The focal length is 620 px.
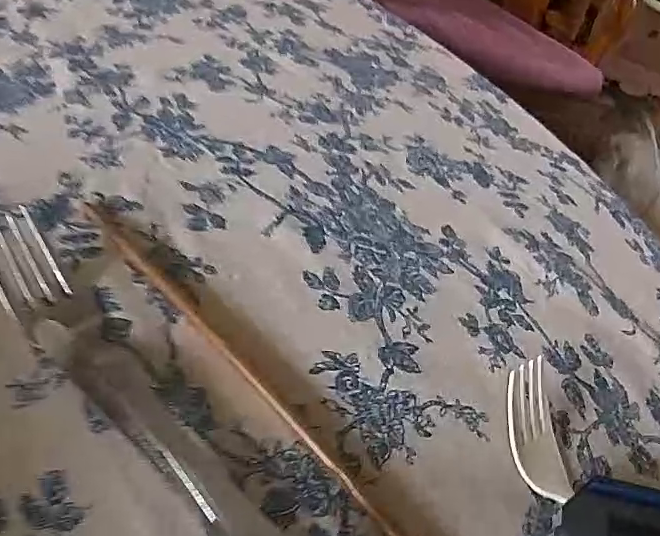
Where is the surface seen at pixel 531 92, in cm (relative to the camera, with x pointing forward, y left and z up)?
(99.4, -34.9, 31.5)

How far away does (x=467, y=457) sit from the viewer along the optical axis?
0.646ft

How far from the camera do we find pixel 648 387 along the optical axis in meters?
0.260

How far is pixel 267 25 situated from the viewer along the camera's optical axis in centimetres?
45.0

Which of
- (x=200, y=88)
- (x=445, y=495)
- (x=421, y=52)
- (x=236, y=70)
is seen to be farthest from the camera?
(x=421, y=52)

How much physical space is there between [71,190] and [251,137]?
99 mm

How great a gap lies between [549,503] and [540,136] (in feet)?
1.017

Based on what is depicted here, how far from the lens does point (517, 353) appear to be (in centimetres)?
24.4

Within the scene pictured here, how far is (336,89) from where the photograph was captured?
1.259 ft

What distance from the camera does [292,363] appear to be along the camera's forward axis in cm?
20.5

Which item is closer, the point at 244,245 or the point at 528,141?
the point at 244,245

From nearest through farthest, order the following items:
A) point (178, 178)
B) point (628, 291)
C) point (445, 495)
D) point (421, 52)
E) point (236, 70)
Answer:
1. point (445, 495)
2. point (178, 178)
3. point (628, 291)
4. point (236, 70)
5. point (421, 52)

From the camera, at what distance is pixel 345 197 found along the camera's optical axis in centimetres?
28.9

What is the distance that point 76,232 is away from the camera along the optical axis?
22.5cm

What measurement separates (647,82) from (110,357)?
1.612 m

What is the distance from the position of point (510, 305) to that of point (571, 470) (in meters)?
0.081

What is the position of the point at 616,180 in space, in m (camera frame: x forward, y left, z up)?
(1.580, -0.794, 0.288)

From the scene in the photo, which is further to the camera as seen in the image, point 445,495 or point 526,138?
point 526,138

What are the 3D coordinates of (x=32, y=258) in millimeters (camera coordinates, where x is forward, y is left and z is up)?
(209, 108, 8)

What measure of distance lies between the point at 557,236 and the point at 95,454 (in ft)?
0.875

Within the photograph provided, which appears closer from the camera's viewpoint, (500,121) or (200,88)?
(200,88)

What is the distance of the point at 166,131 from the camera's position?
296mm
